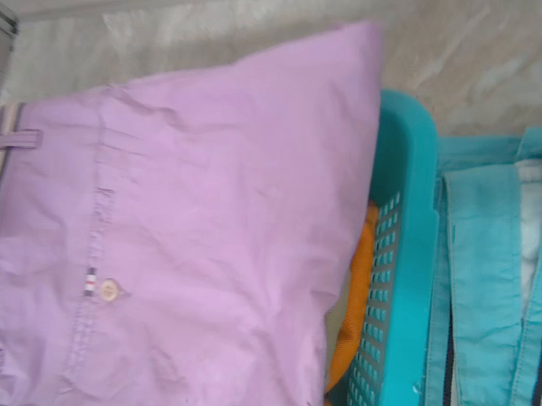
Is the separation between the point at <250, 269> and the camera under 140mm? True or false?
=> False
Need to know the nearer one: the point at <43, 380> or the point at <522, 118>.
=> The point at <43, 380>
At what distance from the camera does the point at <491, 328> appear in mm?
=> 206mm
Range to the point at <418, 118> in mm?
=> 177mm
What's the spatial distance between the point at <418, 118> and the point at <522, 118> in mm?
=> 146mm
whether the point at <426, 155> is farther from the viewer than the point at <205, 184>
True or false?
=> False
From the point at <426, 155>, how far is the point at <205, 184> in mm?
=> 125mm
Give the 3D distance separating the point at <491, 328> and the point at <43, 380>. Give it in mm.
=> 318mm
